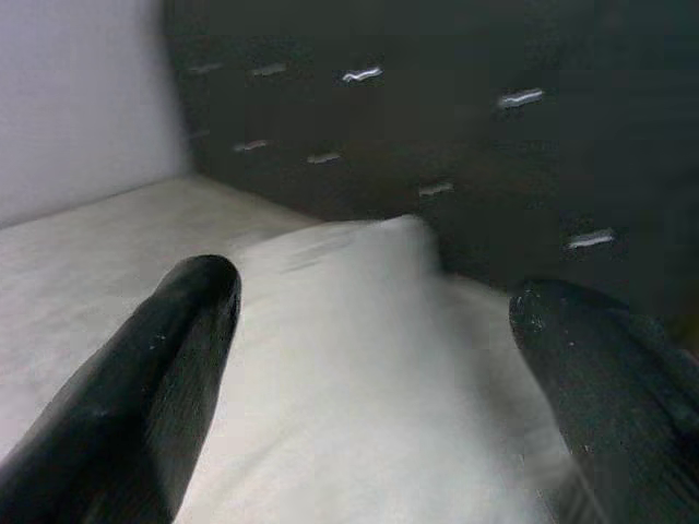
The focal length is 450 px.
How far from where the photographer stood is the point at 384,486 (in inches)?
12.66

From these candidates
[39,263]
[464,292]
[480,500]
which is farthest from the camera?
[39,263]

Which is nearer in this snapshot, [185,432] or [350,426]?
[185,432]

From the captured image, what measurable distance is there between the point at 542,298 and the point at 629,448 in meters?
0.032

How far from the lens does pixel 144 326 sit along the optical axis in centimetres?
7.0

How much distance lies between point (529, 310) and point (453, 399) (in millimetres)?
348

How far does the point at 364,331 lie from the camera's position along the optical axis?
0.458 metres

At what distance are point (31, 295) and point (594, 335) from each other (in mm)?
960

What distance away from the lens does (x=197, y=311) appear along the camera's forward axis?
0.251 ft

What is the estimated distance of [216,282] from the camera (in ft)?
0.292

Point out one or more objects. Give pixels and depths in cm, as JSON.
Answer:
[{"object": "pillow", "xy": [360, 381], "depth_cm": 39.7}]

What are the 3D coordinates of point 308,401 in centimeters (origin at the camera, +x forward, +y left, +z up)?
(37.6, 3.7, -11.7)

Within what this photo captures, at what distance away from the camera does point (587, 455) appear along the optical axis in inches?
3.03

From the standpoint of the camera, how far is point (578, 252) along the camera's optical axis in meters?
0.604

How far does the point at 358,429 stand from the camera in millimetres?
355

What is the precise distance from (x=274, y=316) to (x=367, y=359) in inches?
4.56

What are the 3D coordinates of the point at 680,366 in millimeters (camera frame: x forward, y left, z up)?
(62, -46, -15)

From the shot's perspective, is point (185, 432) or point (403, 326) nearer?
point (185, 432)
